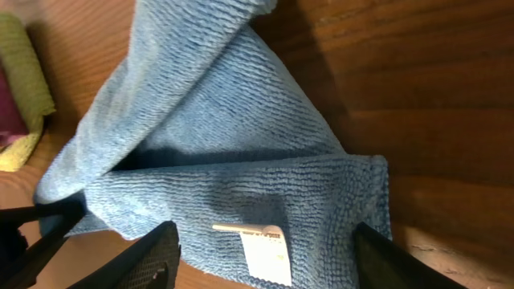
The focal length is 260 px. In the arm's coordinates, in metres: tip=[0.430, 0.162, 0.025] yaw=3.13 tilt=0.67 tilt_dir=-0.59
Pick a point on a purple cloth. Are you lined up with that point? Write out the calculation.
Purple cloth: pixel (13, 128)
Where the gripper would land, going straight down: (260, 235)
Error right in the image ~ -0.303 m
Error up in the image ~ 0.036 m
Image right, in the arm's axes = (cos(yaw), sin(yaw)) = (cos(3.13), sin(3.13)) = (-1.000, 0.012)
Image up, in the arm's axes = (-sin(yaw), cos(yaw)) = (-0.012, -1.000)
Move = error right * image right + error up * image up = -0.303 * (-1.000, 0.012) + 0.036 * (-0.012, -1.000) = (0.303, -0.040) m
Goal = tip + move = (0.430, 0.162) + (0.303, -0.040) = (0.733, 0.122) m
Distance to move = sqrt(0.303**2 + (-0.040)**2) = 0.306 m
Lined up (within 0.02 m)? 0.306 >= 0.02, so no
